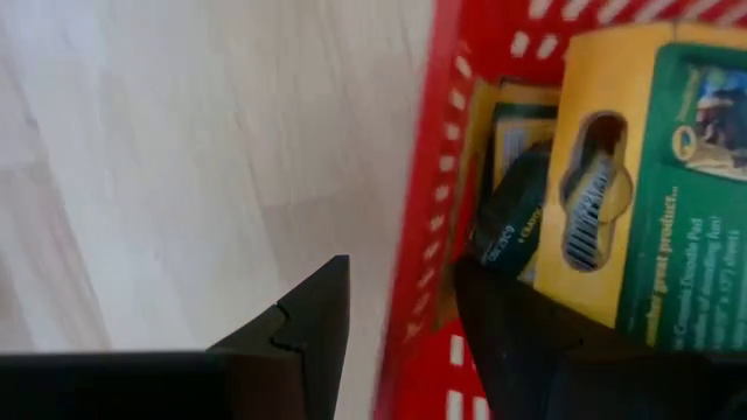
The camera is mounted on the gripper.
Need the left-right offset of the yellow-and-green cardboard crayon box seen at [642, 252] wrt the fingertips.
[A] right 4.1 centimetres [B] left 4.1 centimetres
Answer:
A
